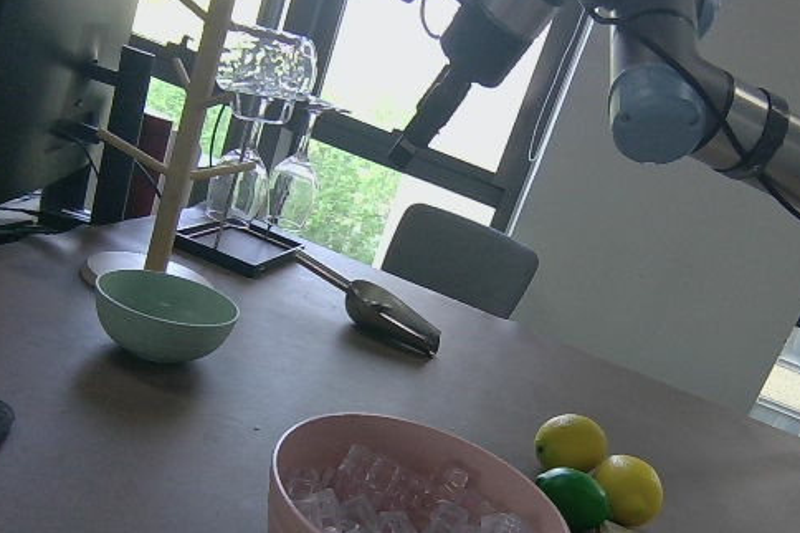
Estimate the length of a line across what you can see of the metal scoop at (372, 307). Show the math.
Real size ≈ 23.7 cm
Endpoints: (295, 256), (437, 350)
Size in the image = √((437 - 295)² + (350 - 256)²) = 170 px
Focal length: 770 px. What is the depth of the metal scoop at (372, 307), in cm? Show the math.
Distance = focal length × real size / size in the image = 770 × 23.7 / 170 = 107.3 cm
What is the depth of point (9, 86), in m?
0.822
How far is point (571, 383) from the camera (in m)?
1.146
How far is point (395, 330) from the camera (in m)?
1.017
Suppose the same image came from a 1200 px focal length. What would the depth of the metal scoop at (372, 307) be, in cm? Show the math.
Distance = focal length × real size / size in the image = 1200 × 23.7 / 170 = 167.3 cm
